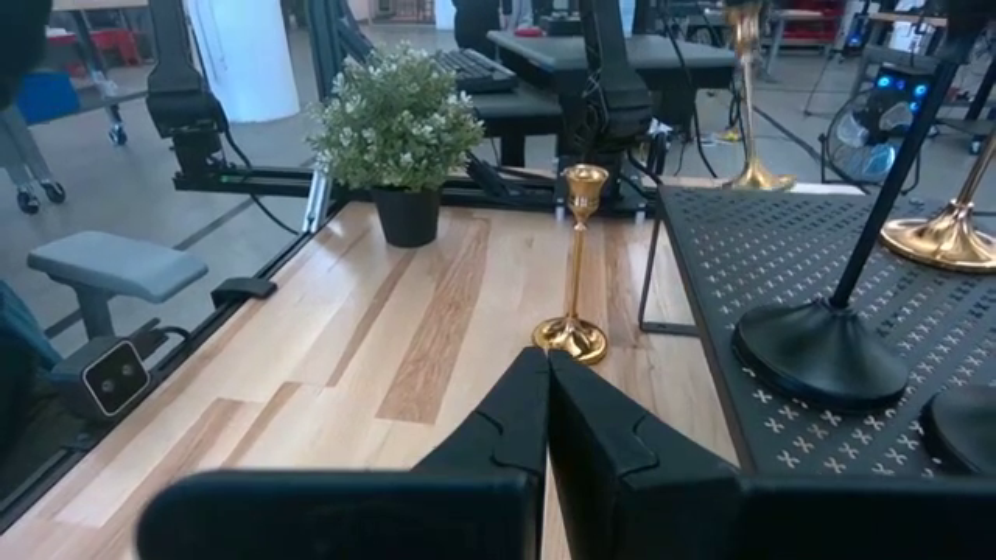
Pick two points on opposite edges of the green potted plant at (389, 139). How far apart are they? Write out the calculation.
Physical size ≈ 14.6 cm
Edge pixels: (323, 108), (453, 169)
Size in pixels = √((453 - 323)² + (169 - 108)²) = 144 px
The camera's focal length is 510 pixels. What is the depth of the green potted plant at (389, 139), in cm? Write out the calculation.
Distance from the camera = focal length · physical size / size in pixels = 510 · 14.6 / 144 = 51.7 cm
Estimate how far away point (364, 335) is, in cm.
47.2
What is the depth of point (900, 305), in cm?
27.1
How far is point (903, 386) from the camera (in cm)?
20.6
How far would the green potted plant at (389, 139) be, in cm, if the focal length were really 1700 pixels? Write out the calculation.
Distance from the camera = focal length · physical size / size in pixels = 1700 · 14.6 / 144 = 172.4 cm
